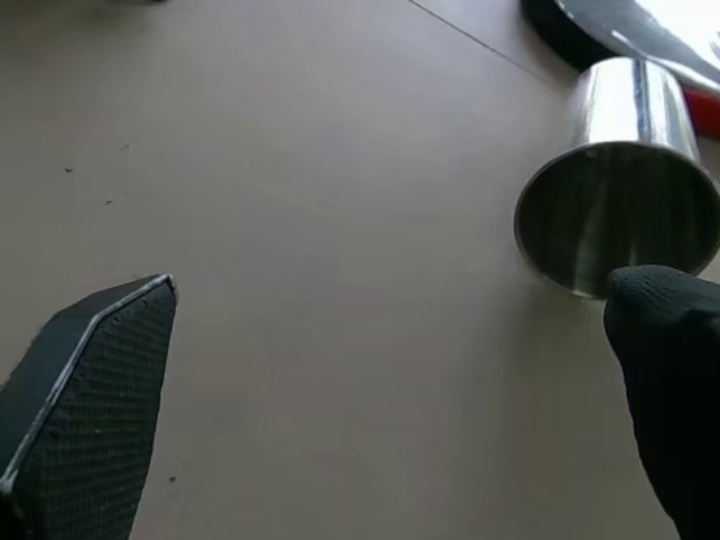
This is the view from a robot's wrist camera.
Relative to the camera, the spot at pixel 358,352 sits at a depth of 180 mm.
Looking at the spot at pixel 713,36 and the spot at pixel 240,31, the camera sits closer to the spot at pixel 240,31.
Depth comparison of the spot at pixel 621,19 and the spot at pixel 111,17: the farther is the spot at pixel 621,19.
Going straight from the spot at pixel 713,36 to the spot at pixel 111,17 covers 301 mm.
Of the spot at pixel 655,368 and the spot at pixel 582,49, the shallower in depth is the spot at pixel 655,368.
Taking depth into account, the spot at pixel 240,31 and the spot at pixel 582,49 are 169 mm apart.
